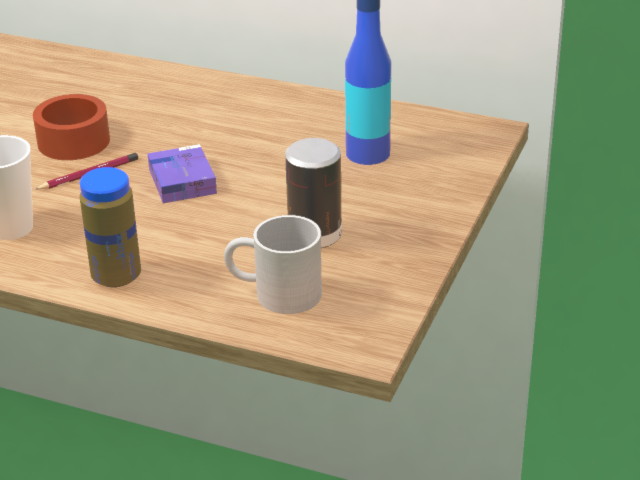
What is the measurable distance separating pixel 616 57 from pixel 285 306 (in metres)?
2.713

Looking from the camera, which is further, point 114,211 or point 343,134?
point 343,134

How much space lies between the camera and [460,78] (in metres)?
2.002

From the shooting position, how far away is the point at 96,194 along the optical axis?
1495 millimetres

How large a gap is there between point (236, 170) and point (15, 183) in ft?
1.013

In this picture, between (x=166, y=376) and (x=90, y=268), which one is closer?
(x=90, y=268)

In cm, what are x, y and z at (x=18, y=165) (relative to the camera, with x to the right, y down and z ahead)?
(-35.9, -8.9, 159.9)

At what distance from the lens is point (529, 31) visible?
1.918 meters

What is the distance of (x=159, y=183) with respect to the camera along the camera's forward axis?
5.621 ft

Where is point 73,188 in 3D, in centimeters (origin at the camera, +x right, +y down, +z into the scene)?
(-32.2, -6.7, 175.4)

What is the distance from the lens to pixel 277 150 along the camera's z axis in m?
1.824

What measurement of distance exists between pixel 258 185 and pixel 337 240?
17.0 cm

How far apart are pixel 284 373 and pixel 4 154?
46.9 centimetres

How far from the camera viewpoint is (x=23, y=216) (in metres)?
1.647

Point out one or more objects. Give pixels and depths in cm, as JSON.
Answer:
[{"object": "can", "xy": [315, 185], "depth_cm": 157.3}, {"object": "bottle", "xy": [368, 89], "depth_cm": 172.4}]

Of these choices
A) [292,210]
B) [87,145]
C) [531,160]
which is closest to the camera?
[292,210]

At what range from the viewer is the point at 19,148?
1.648m

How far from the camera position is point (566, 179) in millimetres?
3438
